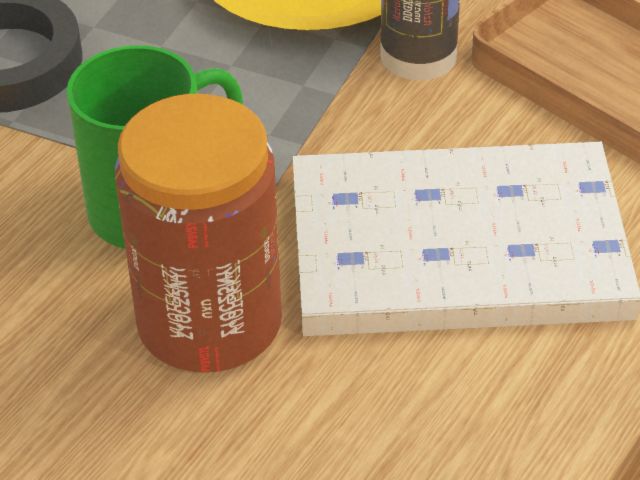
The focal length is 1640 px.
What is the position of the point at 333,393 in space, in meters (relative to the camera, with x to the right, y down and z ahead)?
(0.008, 0.090, 0.966)

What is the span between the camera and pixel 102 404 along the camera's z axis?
96.2 cm

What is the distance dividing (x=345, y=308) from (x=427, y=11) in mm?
244

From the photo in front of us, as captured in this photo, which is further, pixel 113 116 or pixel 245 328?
pixel 113 116

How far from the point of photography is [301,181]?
106.4 cm

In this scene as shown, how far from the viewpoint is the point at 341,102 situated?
3.763 feet

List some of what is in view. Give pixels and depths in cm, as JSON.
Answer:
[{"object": "book", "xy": [460, 239], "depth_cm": 102.5}]

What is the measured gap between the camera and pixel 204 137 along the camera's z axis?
899 millimetres

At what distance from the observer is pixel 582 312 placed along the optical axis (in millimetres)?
994

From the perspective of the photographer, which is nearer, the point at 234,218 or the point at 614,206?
the point at 234,218

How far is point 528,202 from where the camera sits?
1.047 metres

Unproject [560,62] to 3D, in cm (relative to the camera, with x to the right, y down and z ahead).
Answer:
(17.2, -12.7, 116.9)

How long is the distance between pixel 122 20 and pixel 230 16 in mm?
80

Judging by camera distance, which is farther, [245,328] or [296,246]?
[296,246]

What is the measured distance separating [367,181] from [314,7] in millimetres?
204

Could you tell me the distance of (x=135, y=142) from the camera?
2.941 feet

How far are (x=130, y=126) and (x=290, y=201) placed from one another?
19.6cm

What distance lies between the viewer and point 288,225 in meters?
1.063
